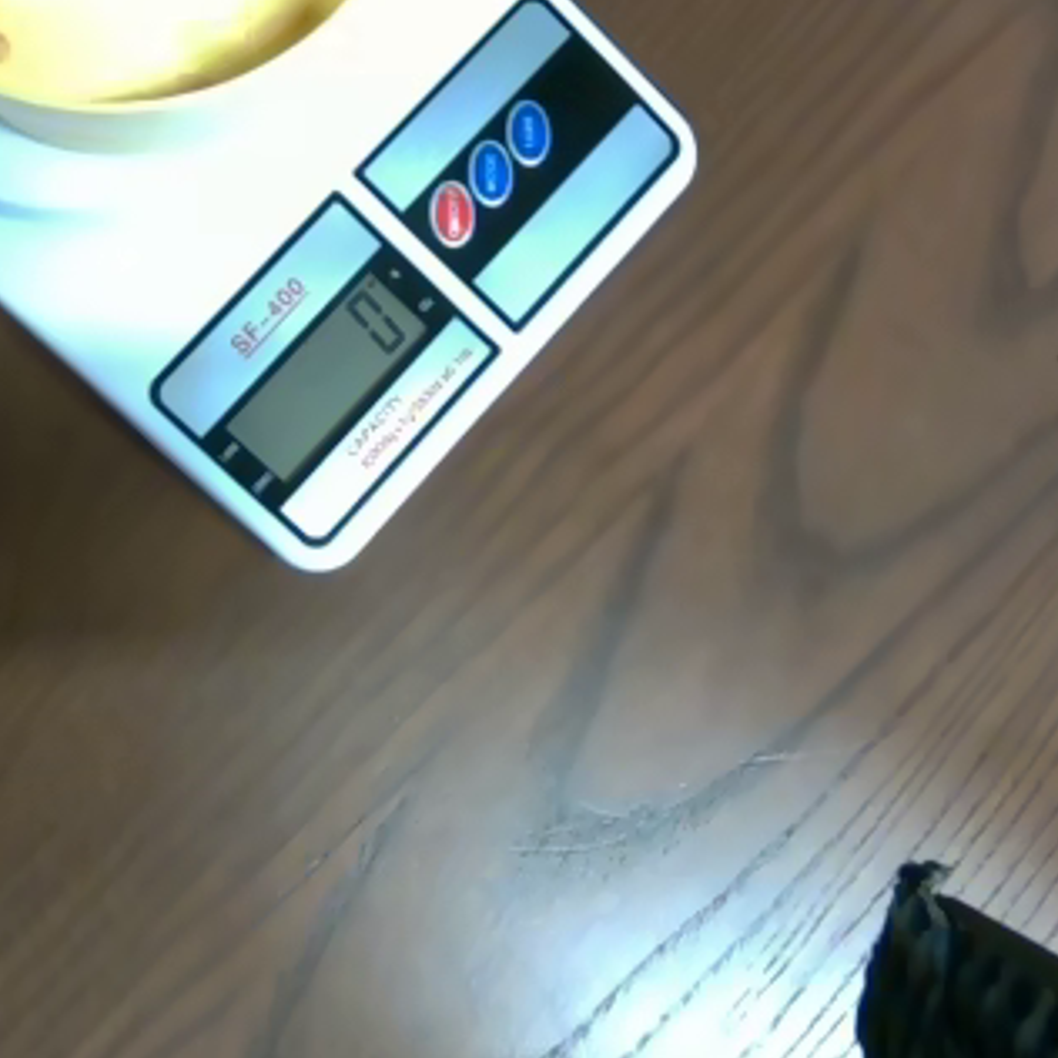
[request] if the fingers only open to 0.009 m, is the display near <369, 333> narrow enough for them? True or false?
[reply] False
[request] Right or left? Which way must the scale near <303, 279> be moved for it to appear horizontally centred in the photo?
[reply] right
